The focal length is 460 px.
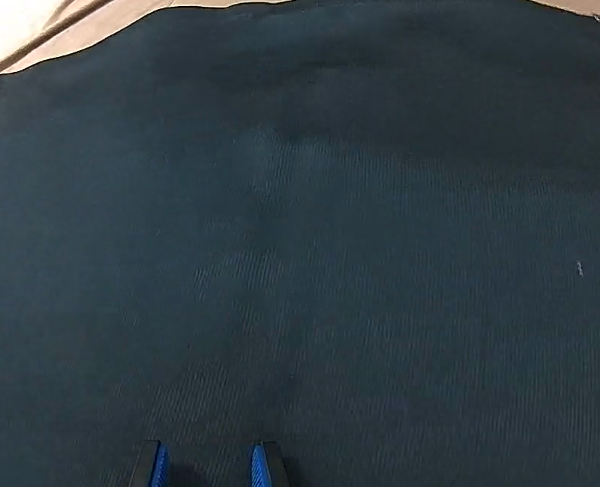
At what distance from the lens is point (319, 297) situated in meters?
0.137

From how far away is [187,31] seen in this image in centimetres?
23.3

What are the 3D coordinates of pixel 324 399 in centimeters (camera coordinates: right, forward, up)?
(0.7, 12.0, -4.0)

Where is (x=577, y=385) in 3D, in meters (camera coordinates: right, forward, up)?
(0.076, 0.108, -0.033)

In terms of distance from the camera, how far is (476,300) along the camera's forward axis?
12.9cm

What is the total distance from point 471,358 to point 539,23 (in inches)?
7.37

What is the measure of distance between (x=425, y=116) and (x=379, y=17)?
0.072 metres

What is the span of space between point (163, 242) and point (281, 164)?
0.051 meters

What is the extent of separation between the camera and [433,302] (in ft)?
0.429

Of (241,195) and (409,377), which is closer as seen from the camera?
(409,377)

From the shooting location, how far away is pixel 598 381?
0.106 metres

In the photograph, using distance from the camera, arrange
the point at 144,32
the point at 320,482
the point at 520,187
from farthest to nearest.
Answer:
1. the point at 144,32
2. the point at 520,187
3. the point at 320,482

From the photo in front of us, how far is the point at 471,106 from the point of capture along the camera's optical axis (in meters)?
0.176

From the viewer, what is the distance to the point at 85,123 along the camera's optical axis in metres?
0.215

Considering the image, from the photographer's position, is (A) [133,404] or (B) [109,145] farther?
(B) [109,145]

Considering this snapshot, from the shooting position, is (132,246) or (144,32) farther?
(144,32)

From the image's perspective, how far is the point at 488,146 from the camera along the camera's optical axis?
16.4 cm

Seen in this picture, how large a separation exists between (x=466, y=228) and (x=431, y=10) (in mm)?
132

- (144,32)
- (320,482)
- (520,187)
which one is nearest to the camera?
(320,482)

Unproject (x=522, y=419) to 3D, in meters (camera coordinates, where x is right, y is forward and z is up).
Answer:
(0.059, 0.107, -0.041)

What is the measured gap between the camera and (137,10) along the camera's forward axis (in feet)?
1.177

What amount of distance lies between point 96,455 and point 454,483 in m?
0.101

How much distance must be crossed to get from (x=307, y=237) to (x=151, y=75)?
0.132 meters
